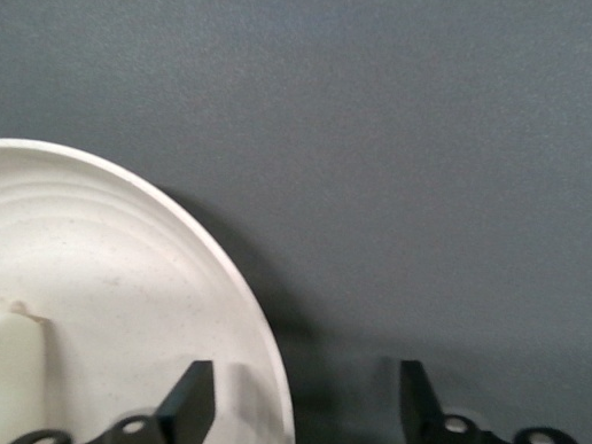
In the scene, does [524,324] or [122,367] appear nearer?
[524,324]

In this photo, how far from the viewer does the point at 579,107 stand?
0.148m

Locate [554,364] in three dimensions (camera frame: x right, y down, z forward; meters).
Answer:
(0.094, 0.052, 0.153)

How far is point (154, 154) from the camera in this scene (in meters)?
0.177

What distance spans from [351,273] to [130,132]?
0.102 meters

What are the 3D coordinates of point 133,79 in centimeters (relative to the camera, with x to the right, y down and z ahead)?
(-6.3, -5.5, 17.7)

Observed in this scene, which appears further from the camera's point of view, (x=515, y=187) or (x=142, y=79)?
(x=142, y=79)

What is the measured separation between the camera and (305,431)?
0.562ft

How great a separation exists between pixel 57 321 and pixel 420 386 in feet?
0.459

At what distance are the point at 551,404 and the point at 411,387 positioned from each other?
0.064 meters

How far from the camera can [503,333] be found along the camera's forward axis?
0.512ft

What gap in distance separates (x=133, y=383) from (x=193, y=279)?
0.050 metres

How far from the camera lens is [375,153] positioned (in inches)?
6.35

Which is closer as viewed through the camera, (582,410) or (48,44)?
(582,410)

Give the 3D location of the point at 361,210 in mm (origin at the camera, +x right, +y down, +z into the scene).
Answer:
(25, -4, 163)

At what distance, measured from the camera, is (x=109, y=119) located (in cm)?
18.0

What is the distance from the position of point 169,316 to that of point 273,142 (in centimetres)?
7.6

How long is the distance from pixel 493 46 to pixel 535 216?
0.062 metres

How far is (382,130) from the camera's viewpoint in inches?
6.31

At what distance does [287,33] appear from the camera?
165mm

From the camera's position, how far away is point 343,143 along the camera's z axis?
0.536 ft
